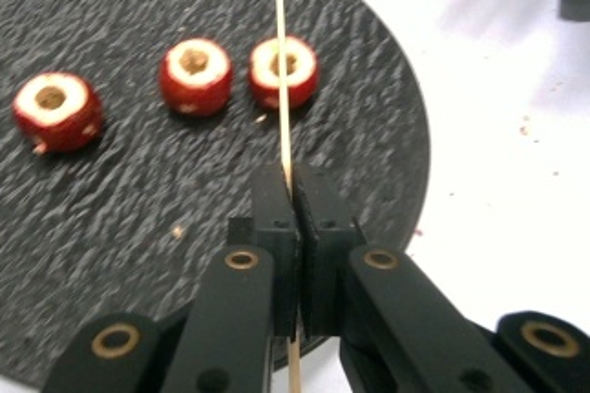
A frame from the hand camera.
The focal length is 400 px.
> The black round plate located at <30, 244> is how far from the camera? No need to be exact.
Maybe 14 cm.
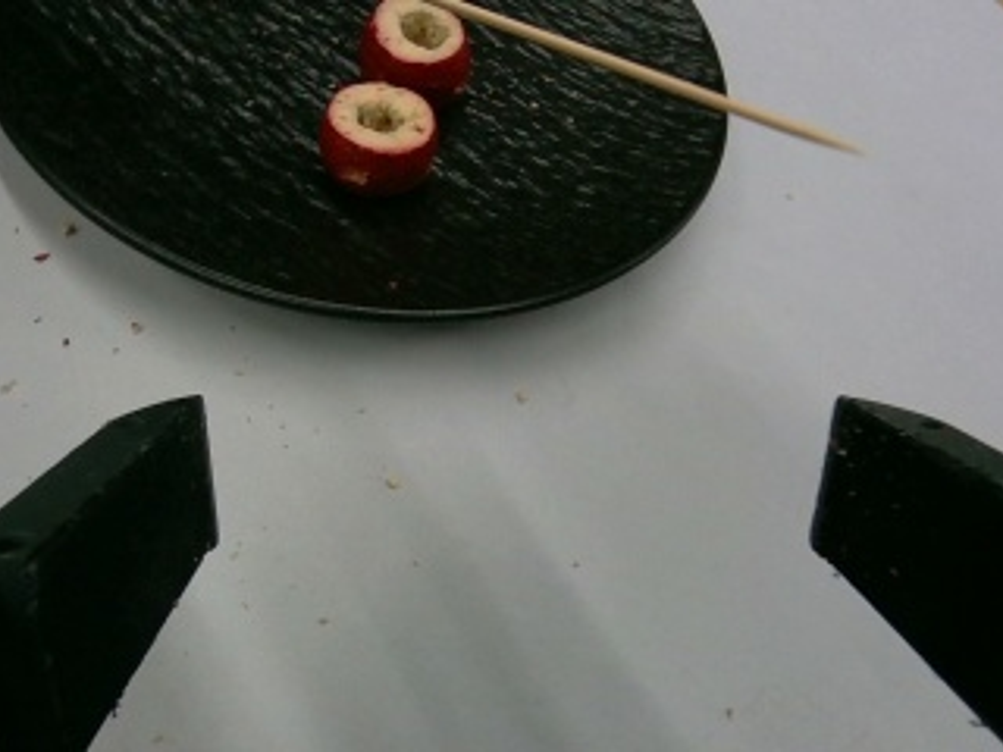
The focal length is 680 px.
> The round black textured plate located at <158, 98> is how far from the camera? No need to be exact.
Maybe 17 cm.
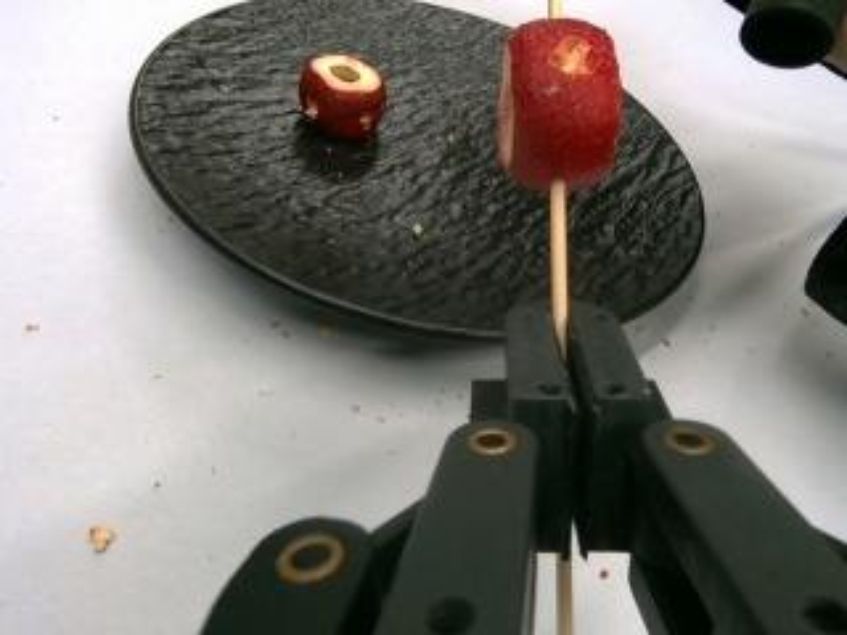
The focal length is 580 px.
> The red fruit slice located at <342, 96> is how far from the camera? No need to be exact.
Maybe 20 cm.
